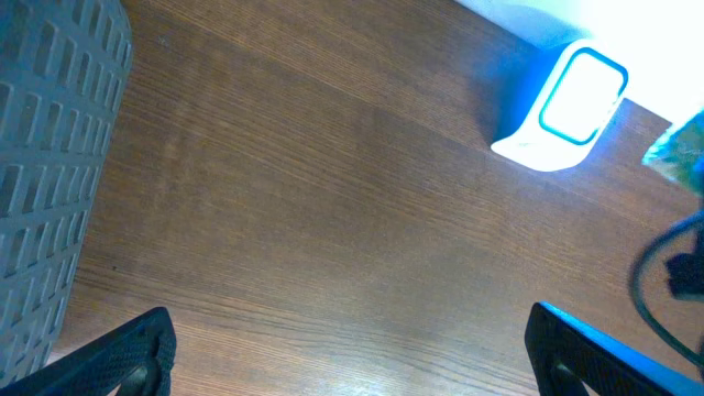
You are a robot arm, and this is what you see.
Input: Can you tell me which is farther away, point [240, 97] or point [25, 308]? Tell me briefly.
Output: Point [240, 97] lies farther out.
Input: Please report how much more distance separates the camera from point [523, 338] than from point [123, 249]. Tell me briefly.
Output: Looks like 11.0 cm.
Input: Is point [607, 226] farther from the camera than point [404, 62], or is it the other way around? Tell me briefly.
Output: I think point [607, 226].
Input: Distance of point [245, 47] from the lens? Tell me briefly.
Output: Point [245, 47] sits about 36.1 cm away.
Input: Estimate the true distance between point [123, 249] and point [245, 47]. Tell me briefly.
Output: Straight line: 23.2 cm.
